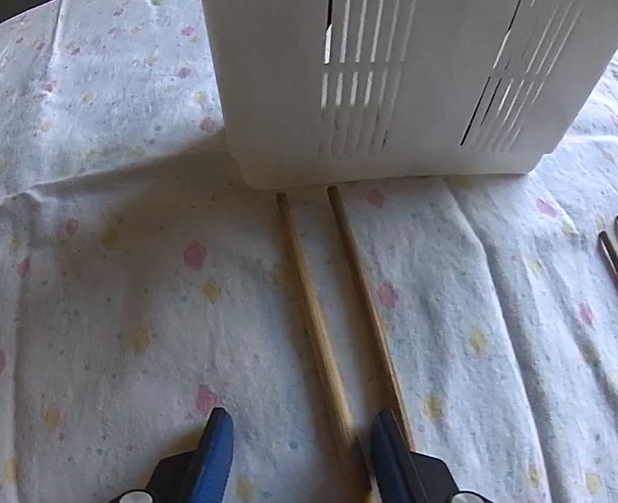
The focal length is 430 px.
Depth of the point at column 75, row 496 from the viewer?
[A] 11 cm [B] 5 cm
[A]
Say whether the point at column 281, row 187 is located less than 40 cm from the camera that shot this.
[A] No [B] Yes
[B]
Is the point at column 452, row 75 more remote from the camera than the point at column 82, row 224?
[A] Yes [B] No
[B]
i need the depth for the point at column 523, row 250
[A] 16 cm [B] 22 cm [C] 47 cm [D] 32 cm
[A]
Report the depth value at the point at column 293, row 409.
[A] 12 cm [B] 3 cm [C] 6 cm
[A]
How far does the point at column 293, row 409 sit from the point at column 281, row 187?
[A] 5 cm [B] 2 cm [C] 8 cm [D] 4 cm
[C]
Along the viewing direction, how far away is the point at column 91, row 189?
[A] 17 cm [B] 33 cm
[A]
